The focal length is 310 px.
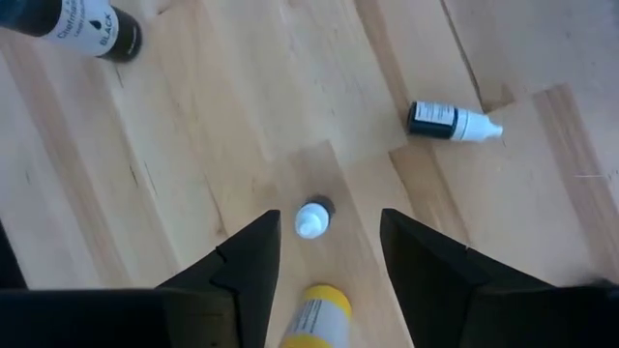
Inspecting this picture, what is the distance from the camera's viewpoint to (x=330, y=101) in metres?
0.192

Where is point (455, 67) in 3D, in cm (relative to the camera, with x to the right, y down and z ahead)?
(8.3, -6.0, 17.6)

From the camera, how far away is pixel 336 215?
0.650 feet

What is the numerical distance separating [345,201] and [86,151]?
194mm

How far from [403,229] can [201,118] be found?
16.7cm

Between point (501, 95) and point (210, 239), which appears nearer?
point (501, 95)

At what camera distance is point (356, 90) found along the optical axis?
0.189 metres

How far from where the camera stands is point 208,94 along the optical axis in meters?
0.208

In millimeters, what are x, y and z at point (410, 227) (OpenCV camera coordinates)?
(28, 15, 87)

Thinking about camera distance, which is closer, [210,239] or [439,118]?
[439,118]

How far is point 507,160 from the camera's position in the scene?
0.176 m

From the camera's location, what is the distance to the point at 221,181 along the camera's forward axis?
21.2 cm

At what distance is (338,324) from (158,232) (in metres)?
0.142

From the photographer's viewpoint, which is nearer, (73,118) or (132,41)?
(132,41)

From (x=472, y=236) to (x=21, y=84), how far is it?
0.336m

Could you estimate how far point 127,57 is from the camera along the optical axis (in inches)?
8.34

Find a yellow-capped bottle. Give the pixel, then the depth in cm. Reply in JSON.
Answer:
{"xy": [314, 319], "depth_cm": 16.3}

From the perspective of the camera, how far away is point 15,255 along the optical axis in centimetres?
25.3

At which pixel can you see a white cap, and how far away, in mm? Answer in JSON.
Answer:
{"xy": [311, 221], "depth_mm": 160}
